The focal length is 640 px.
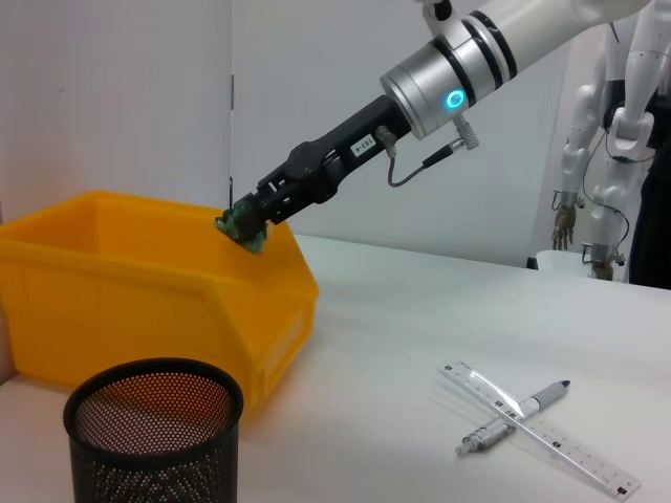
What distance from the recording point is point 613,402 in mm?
525

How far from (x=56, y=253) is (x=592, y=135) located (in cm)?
201.8

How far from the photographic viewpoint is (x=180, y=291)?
42.5cm

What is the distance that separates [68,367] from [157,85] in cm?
31.3

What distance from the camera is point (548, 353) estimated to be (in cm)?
59.5

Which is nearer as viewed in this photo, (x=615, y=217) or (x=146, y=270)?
(x=146, y=270)

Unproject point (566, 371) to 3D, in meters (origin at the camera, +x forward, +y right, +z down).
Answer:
(0.568, 0.210, 0.104)

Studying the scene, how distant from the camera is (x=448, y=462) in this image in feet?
1.45

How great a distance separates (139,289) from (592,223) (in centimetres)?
166.0

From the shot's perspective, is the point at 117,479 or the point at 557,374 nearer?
the point at 117,479

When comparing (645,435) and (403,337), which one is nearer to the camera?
(645,435)

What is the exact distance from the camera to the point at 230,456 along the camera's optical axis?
1.010 feet

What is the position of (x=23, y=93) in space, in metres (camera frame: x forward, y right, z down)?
(0.480, -0.227, -0.120)

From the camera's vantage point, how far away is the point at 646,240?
1051 mm

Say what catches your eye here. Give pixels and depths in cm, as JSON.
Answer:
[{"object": "plastic scrap", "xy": [253, 241], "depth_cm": 50.7}]

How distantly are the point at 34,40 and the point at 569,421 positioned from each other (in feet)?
1.64

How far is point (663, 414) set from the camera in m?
0.52

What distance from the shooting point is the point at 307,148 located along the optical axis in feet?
1.57
